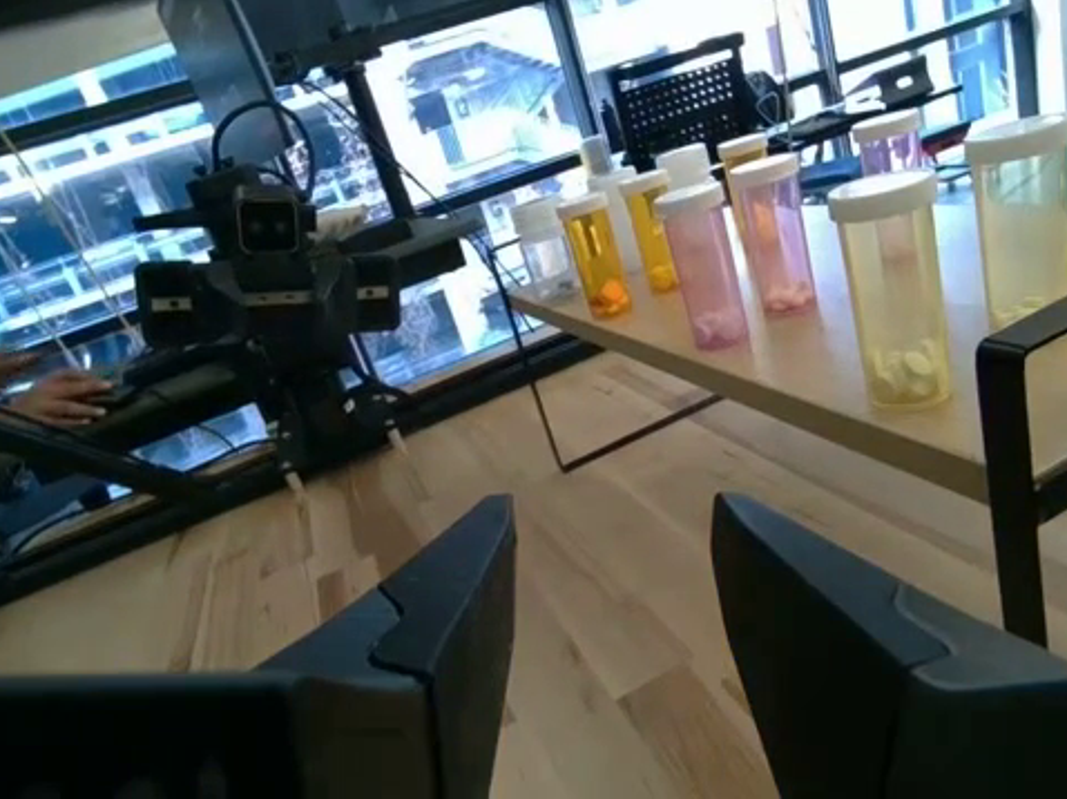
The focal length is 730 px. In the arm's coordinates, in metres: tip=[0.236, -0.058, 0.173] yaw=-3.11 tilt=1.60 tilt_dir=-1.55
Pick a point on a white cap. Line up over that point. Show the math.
White cap: at (878, 197)
Going straight down, the gripper lands: below the image
Gap right in the image: about 0.082 m
Gap up in the image: about 0.097 m
Image right, in the arm's axes = (cos(yaw), sin(yaw)) = (cos(-3.11), sin(-3.11)) = (-1.000, -0.032)
Image up, in the arm's axes = (-sin(yaw), cos(yaw)) = (0.032, -1.000)
Move = gap right * image right + gap up * image up = 0.082 * (-1.000, -0.032) + 0.097 * (0.032, -1.000) = (-0.079, -0.100) m
Target = tip + move = (0.236, -0.058) + (-0.079, -0.100) = (0.157, -0.158) m
Length of the move = sqrt((-0.079)^2 + (-0.100)^2) = 0.127 m
Lined up before moving (within 0.02 m)? 0.127 >= 0.02, so no
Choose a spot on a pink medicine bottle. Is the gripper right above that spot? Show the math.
Pink medicine bottle: at (688, 208)
Going straight down, the gripper lands: below the image
Gap right in the image: about 0.047 m
Gap up in the image: about 0.185 m
Image right, in the arm's axes = (cos(yaw), sin(yaw)) = (cos(-3.11), sin(-3.11)) = (-1.000, -0.032)
Image up, in the arm's axes = (-sin(yaw), cos(yaw)) = (0.032, -1.000)
Move = gap right * image right + gap up * image up = 0.047 * (-1.000, -0.032) + 0.185 * (0.032, -1.000) = (-0.041, -0.187) m
Target = tip + move = (0.236, -0.058) + (-0.041, -0.187) = (0.195, -0.245) m
Length of the move = sqrt((-0.041)^2 + (-0.187)^2) = 0.191 m
Lined up (within 0.02 m)? 0.191 >= 0.02, so no
